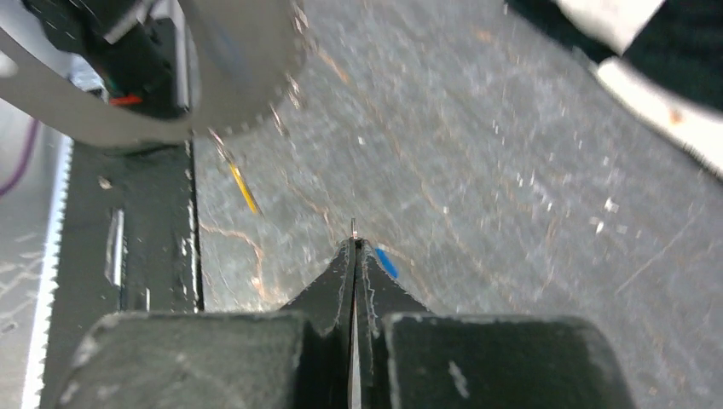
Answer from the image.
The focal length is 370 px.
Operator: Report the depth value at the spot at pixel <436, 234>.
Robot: ~0.309 m
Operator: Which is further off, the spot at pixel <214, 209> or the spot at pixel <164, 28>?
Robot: the spot at pixel <164, 28>
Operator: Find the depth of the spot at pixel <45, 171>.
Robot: ~0.351 m
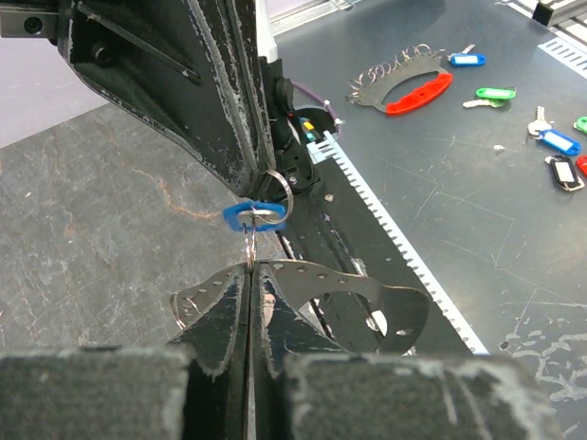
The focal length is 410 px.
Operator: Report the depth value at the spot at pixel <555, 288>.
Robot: ~0.430 m
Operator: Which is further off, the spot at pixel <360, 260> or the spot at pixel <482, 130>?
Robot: the spot at pixel <482, 130>
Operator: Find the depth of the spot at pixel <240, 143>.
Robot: ~0.123 m
